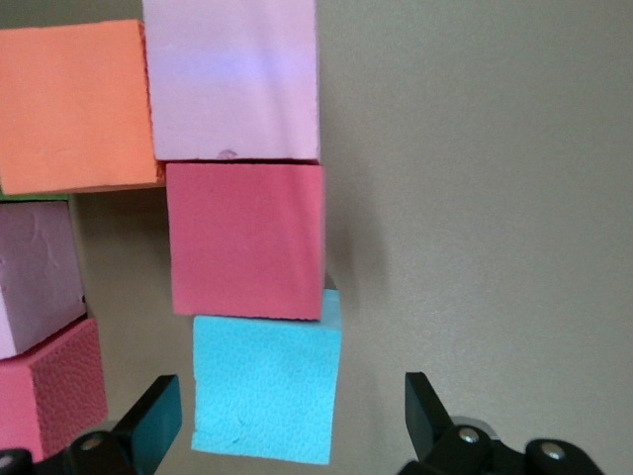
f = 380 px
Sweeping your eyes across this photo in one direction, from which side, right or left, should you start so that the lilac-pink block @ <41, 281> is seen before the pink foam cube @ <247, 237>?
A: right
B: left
B

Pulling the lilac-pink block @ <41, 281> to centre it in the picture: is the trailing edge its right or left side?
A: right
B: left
B

